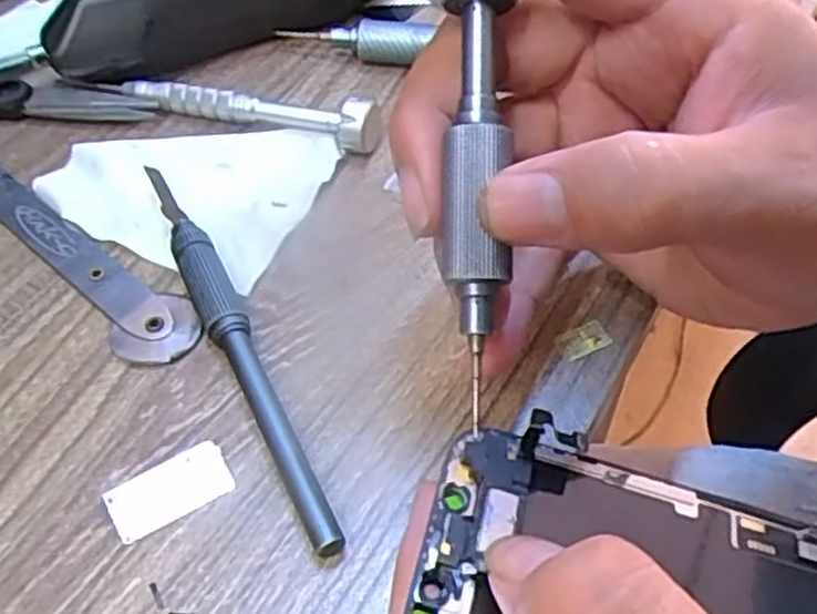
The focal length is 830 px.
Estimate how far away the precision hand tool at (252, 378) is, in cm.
24.5
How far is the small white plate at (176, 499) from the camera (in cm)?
21.9
